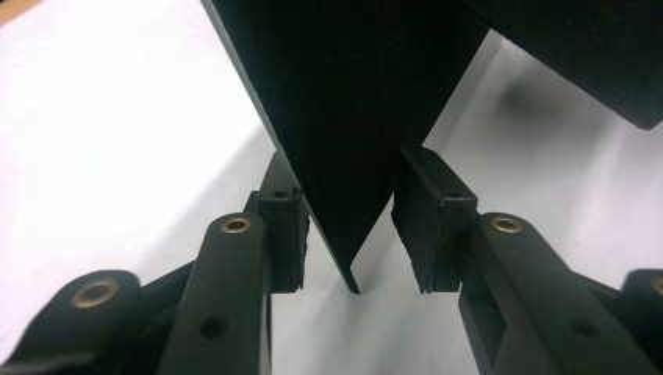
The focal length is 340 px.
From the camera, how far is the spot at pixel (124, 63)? 21 centimetres
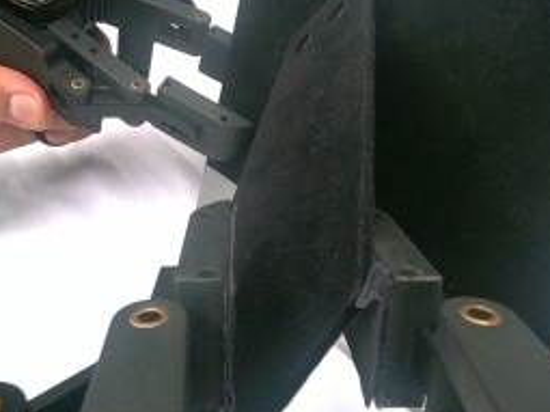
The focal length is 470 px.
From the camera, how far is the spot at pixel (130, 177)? 27 centimetres
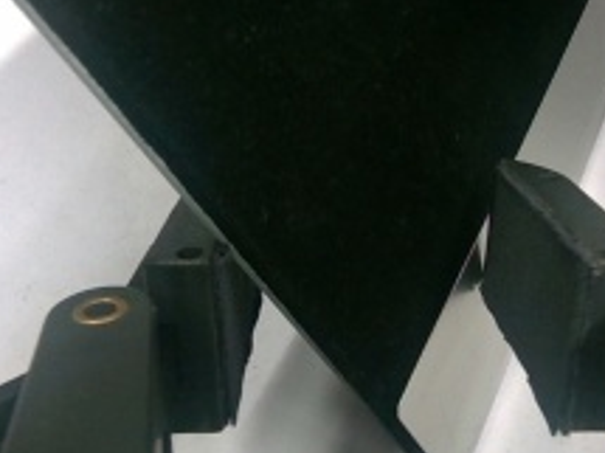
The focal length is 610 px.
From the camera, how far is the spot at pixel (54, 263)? 13 centimetres
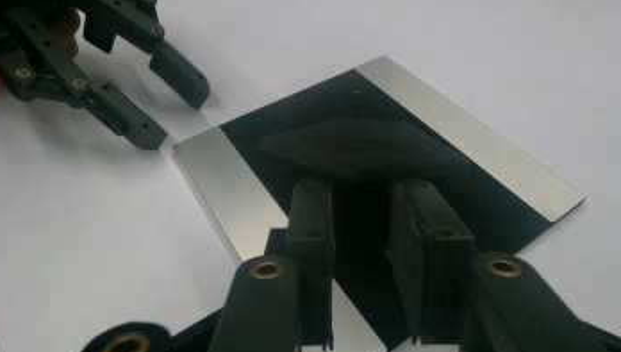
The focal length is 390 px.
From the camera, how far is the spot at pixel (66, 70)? 20 centimetres
